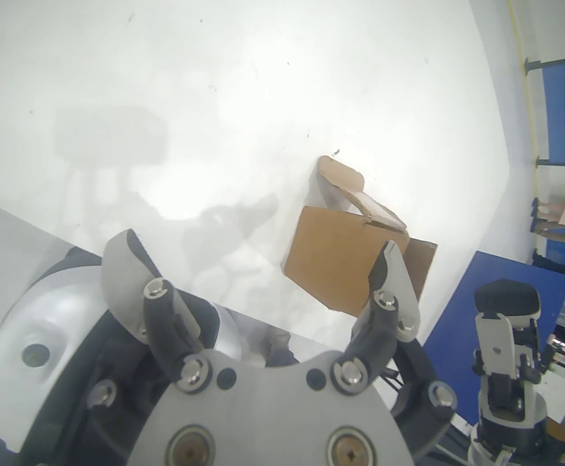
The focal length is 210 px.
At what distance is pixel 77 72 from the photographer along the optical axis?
0.422ft

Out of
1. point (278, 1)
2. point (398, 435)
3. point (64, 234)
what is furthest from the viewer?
point (278, 1)

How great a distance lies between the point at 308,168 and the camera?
0.228 meters

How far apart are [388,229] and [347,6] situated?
234 millimetres

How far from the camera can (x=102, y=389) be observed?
63 millimetres

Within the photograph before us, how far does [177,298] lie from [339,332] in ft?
1.004

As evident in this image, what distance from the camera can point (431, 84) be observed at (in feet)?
0.948

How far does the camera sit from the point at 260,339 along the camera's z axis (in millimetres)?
1083

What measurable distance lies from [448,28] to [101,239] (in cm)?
52.2

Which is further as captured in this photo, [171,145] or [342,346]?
[342,346]

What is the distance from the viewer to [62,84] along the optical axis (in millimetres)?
126

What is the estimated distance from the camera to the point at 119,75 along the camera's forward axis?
140 millimetres

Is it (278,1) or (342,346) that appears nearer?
(278,1)

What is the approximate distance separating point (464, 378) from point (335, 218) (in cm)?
56.6

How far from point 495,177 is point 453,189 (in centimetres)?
21.8

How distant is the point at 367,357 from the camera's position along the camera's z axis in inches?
2.59

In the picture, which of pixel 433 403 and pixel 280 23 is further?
pixel 280 23

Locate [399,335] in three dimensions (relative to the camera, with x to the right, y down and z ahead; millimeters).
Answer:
(50, 41, 82)

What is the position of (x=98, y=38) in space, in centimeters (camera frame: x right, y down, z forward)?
(-12.0, -13.2, 12.8)

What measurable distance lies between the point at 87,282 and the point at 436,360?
32.11 inches

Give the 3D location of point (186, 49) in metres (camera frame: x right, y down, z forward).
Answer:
(-0.067, -0.140, 0.154)

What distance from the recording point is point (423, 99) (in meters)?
0.289

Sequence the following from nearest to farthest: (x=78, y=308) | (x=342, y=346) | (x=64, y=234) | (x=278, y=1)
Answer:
(x=64, y=234), (x=278, y=1), (x=342, y=346), (x=78, y=308)
